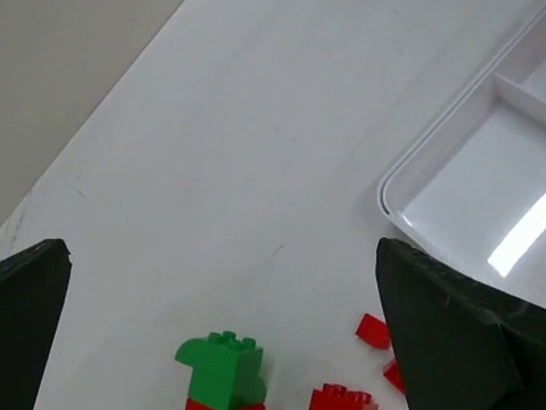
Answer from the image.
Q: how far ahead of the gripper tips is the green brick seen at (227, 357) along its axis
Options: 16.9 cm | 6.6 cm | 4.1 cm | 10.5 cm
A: 4.1 cm
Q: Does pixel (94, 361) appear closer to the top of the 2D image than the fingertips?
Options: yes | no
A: no
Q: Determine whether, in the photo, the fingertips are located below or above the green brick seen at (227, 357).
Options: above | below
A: above
